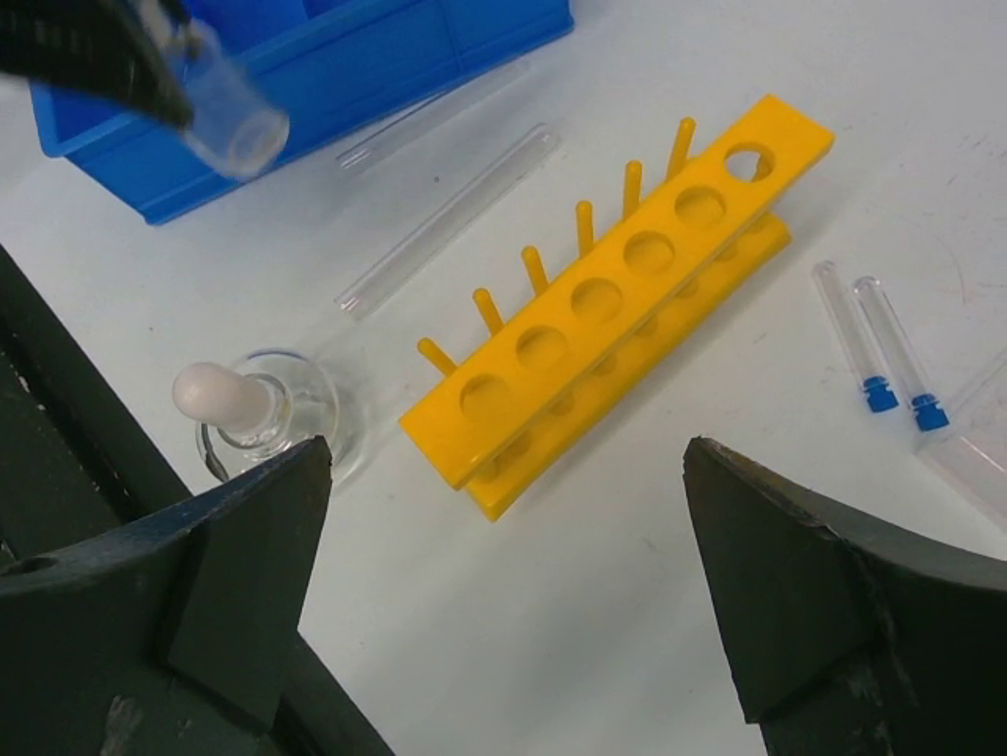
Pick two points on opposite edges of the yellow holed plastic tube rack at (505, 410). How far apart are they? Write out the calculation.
Physical size ~ 22.8 cm
Edge pixels: (428, 459), (796, 110)
Size in the image = sqrt((796 - 428)**2 + (459 - 110)**2) = 507 px
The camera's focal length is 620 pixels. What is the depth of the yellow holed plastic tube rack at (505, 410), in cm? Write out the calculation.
Depth = focal length * physical size / size in the image = 620 * 22.8 / 507 = 27.9 cm
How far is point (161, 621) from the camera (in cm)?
7.9
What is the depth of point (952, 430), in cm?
30.8
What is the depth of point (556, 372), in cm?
26.0
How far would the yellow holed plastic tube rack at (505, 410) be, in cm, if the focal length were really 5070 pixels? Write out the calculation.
Depth = focal length * physical size / size in the image = 5070 * 22.8 / 507 = 228.0 cm
